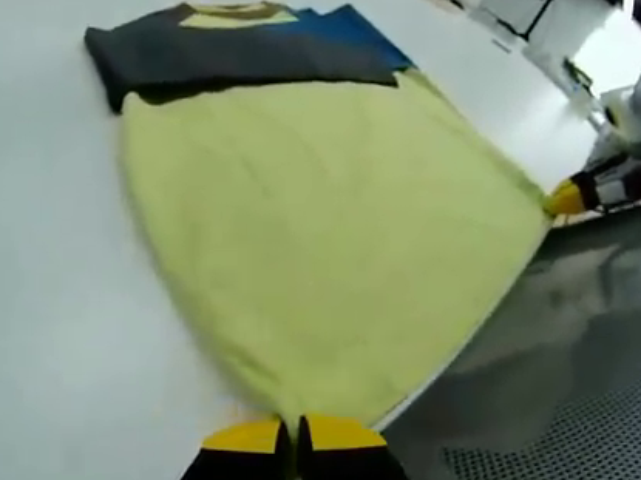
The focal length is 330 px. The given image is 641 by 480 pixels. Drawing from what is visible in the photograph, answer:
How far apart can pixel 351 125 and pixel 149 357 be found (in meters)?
0.22

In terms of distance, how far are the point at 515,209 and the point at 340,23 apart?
31.5 cm

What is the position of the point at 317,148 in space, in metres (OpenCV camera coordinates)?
(-0.002, -0.063, 0.221)

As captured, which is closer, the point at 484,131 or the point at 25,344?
the point at 25,344

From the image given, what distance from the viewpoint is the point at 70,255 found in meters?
0.13

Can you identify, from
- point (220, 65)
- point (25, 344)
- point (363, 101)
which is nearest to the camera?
point (25, 344)

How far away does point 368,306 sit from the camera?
16.9 centimetres

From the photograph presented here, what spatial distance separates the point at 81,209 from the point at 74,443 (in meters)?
0.12

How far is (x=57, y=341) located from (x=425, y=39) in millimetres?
688

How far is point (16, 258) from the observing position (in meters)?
0.11

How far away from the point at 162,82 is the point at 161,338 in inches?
6.93

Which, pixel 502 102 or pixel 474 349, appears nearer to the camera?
pixel 474 349

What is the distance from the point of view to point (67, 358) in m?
0.10

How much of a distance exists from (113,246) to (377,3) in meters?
0.75

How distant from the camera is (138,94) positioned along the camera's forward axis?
186 mm

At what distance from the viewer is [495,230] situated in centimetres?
25.1

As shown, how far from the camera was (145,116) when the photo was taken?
0.605 ft

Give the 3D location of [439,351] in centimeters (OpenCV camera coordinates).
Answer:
(6.9, 6.2, 17.1)

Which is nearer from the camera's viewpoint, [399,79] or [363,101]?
[363,101]

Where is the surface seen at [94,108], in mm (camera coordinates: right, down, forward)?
(-155, -97, 178)

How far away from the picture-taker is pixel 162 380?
4.56 inches

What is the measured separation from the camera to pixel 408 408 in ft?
0.48

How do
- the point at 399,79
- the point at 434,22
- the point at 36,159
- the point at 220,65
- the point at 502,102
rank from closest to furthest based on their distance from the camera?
the point at 36,159 < the point at 220,65 < the point at 399,79 < the point at 502,102 < the point at 434,22
